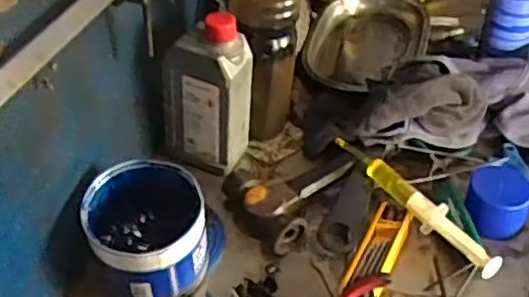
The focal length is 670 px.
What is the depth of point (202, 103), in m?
0.67
